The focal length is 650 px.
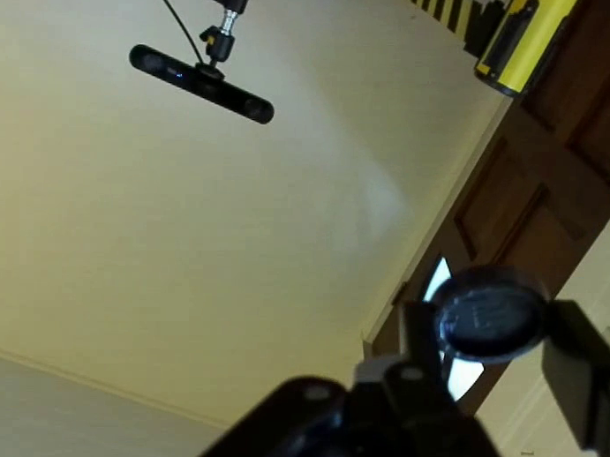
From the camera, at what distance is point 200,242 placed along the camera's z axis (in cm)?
206.6

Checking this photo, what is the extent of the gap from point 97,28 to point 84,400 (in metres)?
1.185

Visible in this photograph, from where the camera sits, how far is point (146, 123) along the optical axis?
191.5 centimetres

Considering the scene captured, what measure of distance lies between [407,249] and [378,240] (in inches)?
3.97

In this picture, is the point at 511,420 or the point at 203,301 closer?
the point at 511,420

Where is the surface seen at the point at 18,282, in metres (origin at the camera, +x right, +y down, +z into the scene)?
(-0.885, 0.173, 2.132)

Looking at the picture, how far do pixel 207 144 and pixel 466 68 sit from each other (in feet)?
2.546

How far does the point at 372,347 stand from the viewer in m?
2.125

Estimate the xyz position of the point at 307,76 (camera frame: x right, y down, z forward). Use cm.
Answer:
(1.2, -42.6, 185.3)

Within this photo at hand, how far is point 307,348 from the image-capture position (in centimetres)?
221.9

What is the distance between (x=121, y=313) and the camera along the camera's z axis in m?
2.172

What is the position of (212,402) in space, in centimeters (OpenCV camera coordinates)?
(-32.3, 61.7, 231.0)

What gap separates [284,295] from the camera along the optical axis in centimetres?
213.9

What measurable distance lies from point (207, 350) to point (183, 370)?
0.121 m

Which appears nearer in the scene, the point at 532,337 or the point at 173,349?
the point at 532,337

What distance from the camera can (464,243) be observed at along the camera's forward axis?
68.85 inches

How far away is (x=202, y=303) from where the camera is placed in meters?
2.153

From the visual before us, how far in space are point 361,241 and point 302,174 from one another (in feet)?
0.951

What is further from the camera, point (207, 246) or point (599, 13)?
point (207, 246)

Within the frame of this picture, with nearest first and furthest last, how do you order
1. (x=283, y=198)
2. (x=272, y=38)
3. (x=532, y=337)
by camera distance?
(x=532, y=337) < (x=272, y=38) < (x=283, y=198)

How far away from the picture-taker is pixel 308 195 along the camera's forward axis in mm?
1997

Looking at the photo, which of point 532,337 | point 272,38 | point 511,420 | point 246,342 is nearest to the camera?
point 532,337

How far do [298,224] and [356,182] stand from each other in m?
0.225
